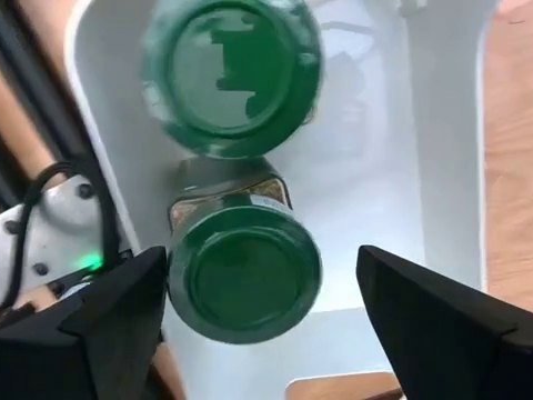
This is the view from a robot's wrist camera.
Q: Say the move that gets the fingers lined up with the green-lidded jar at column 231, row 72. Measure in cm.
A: 0.9 to the left and 5.5 up
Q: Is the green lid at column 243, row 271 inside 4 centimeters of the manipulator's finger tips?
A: yes
